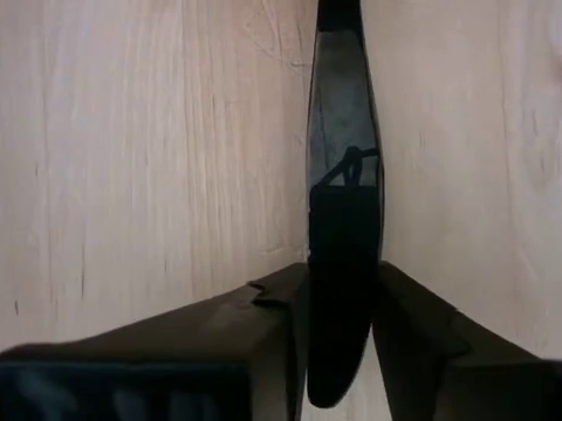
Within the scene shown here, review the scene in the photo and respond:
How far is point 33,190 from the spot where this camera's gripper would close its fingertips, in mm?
89

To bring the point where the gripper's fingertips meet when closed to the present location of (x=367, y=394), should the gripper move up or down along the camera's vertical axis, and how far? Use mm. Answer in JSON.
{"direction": "down", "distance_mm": 28}

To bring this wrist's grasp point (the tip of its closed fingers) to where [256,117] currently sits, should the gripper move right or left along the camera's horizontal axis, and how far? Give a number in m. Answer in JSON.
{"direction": "left", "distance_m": 0.019}

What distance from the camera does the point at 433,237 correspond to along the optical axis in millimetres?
98

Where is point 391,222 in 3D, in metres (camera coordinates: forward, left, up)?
(0.099, -0.029, -0.003)

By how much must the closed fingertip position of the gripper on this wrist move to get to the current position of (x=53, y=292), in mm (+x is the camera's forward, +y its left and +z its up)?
(2, 79, -4)

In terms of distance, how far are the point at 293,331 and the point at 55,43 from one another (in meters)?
0.108

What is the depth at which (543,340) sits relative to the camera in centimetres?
9.4

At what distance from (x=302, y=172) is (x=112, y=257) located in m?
0.059

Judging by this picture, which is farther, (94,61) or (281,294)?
(94,61)

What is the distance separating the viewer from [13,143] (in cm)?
11.3

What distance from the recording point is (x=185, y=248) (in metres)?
0.106

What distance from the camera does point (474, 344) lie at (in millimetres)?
60

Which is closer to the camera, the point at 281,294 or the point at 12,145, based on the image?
the point at 281,294

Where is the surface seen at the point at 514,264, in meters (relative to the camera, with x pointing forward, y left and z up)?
(0.095, -0.060, -0.014)

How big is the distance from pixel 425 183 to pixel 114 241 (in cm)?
8.7

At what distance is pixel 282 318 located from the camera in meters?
0.070

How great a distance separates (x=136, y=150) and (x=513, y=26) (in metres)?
0.106

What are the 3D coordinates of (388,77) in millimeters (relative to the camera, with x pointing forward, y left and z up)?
(100, -28, 35)

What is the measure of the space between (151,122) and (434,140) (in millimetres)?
78

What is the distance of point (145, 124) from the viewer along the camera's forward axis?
108mm

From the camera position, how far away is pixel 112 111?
109mm

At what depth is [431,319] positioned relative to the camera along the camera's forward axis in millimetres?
69
